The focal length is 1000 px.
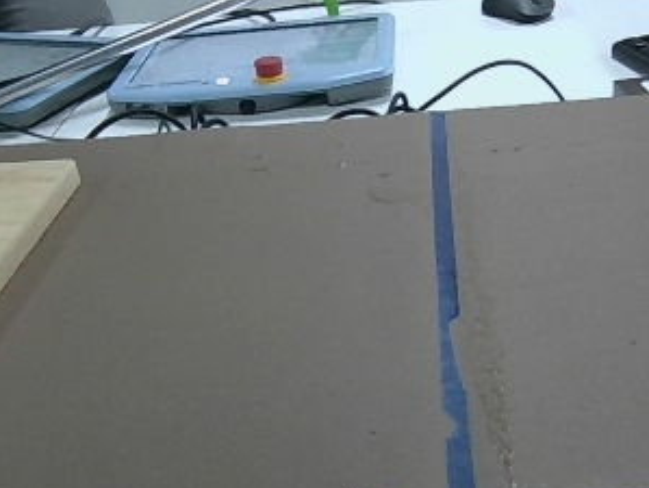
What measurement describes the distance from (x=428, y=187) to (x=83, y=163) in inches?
9.55

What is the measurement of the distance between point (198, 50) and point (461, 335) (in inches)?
29.81

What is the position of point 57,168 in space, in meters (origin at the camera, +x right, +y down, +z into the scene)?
(-0.166, -0.048, 0.643)

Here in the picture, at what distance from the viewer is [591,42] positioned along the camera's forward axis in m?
1.117

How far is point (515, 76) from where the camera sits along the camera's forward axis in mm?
1043

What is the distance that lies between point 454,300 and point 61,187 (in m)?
0.271

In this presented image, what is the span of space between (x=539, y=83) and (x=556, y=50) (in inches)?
4.11

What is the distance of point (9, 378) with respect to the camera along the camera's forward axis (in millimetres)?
473

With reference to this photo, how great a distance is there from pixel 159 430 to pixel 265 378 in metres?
0.051

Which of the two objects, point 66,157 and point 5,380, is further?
point 66,157

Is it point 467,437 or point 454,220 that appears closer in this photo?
point 467,437

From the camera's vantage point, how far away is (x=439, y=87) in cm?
104.3

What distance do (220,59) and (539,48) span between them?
356mm

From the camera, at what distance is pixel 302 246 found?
55.2 centimetres

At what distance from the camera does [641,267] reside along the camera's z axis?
489 mm

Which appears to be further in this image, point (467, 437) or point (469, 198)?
point (469, 198)

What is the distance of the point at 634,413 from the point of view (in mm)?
394

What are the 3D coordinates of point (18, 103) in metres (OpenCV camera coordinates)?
(-0.313, -0.146, 1.062)

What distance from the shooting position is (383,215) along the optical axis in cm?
57.2

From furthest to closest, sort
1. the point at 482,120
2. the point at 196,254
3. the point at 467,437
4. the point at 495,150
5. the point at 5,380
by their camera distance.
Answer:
the point at 482,120
the point at 495,150
the point at 196,254
the point at 5,380
the point at 467,437

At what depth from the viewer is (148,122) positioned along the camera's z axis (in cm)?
103.5

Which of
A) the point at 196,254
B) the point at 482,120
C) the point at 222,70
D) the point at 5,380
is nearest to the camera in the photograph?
the point at 5,380

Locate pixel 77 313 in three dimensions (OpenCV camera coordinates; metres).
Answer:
(-0.123, 0.035, 0.517)
